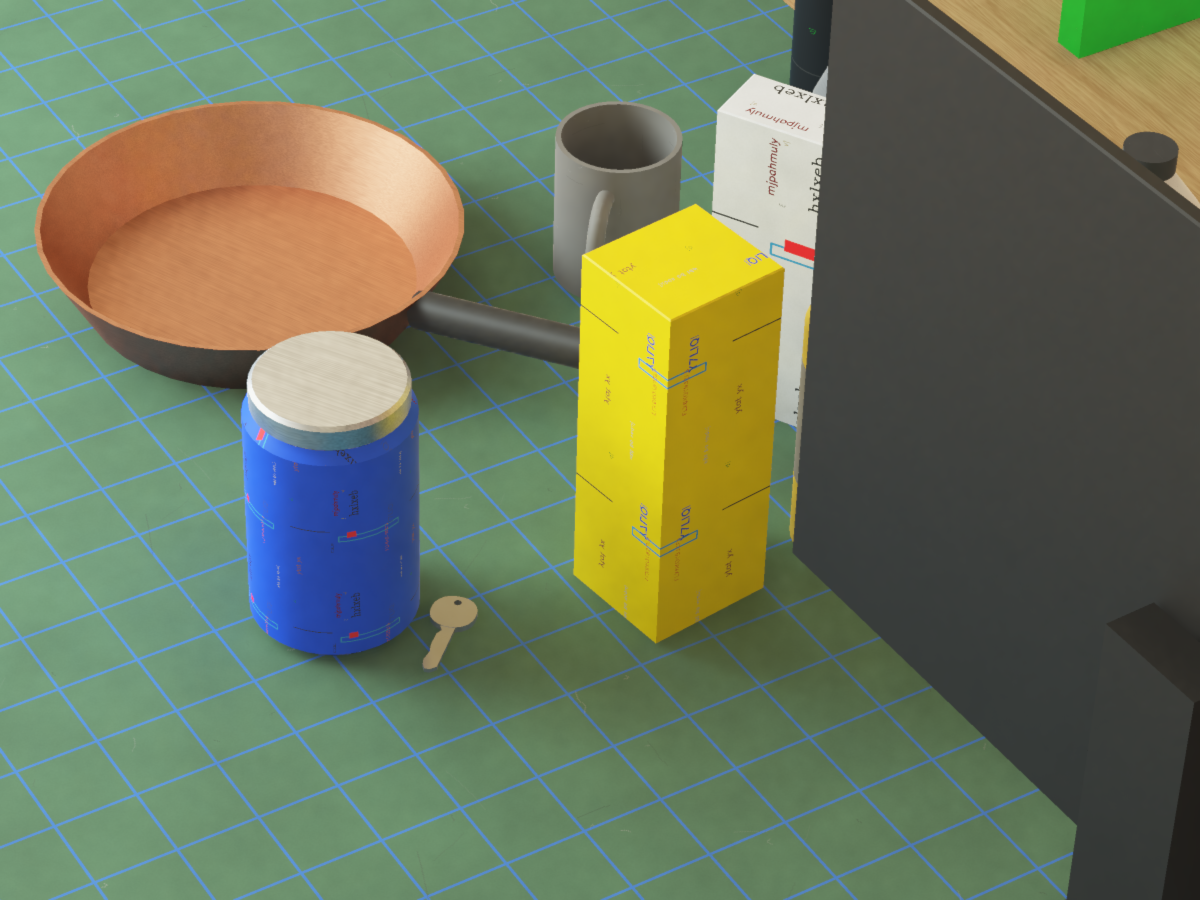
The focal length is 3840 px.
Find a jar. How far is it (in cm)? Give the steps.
Location: (332, 492)
Endpoints: (329, 331), (332, 654)
Size in pixels = sqrt((332 - 329)^2 + (654 - 331)^2) = 323 px
Physical size: about 16.3 cm
Depth = focal length * physical size / size in pixels = 3840 * 16.3 / 323 = 193.8 cm
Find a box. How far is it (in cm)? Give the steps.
Location: (676, 420)
Endpoints: (673, 633), (684, 209)
Size in pixels = sqrt((684 - 673)^2 + (633 - 209)^2) = 424 px
Physical size: about 22.1 cm
Depth = focal length * physical size / size in pixels = 3840 * 22.1 / 424 = 200.2 cm
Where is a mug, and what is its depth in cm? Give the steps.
Location: (611, 179)
Endpoints: (554, 198), (679, 201)
Size in pixels = sqrt((679 - 554)^2 + (201 - 198)^2) = 125 px
Physical size: about 7.0 cm
Depth = focal length * physical size / size in pixels = 3840 * 7.0 / 125 = 215.0 cm
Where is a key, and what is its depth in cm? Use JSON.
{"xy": [449, 623], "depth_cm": 195.1}
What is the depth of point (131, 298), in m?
2.157
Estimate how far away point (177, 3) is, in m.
2.405
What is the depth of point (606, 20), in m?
2.402
